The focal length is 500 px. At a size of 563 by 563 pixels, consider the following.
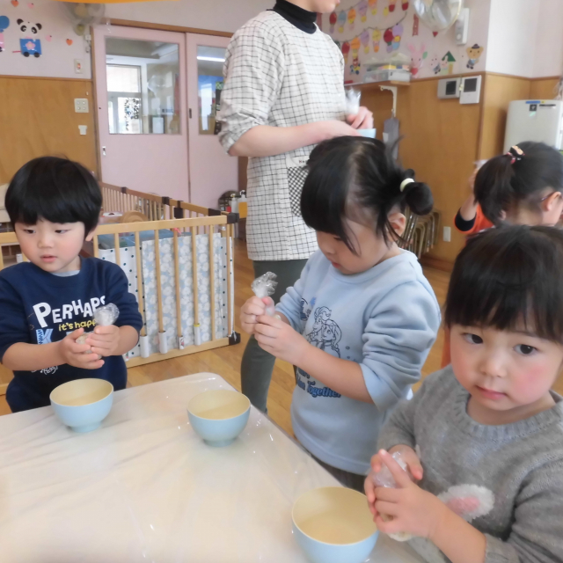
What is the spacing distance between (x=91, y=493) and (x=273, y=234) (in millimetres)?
850

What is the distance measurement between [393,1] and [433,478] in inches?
176

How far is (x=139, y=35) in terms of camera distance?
462 centimetres

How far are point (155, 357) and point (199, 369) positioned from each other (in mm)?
247

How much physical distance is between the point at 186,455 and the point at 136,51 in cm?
477

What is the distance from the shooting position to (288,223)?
1.37m

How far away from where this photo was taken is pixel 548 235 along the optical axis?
1.91ft

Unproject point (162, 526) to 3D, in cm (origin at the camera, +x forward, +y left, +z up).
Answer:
(62, 15, -30)

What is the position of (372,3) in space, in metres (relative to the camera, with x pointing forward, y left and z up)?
(4.46, -0.81, 2.46)

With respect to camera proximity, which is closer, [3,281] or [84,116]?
[3,281]

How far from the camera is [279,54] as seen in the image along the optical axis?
4.16 ft

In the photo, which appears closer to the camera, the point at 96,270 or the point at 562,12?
the point at 96,270

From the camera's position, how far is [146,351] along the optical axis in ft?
8.09

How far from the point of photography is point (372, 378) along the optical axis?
85 centimetres

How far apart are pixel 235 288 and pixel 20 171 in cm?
263

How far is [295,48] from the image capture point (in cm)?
129

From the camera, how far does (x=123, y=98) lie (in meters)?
4.74

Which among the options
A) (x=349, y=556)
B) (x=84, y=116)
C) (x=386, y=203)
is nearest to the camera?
(x=349, y=556)

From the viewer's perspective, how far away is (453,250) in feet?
13.6

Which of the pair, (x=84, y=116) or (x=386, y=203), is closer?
(x=386, y=203)

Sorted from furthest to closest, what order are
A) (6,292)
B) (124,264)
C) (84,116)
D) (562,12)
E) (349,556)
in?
(84,116)
(562,12)
(124,264)
(6,292)
(349,556)

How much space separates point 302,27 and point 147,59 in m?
3.95

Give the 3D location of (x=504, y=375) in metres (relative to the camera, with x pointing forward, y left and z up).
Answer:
(0.56, -0.25, -0.10)
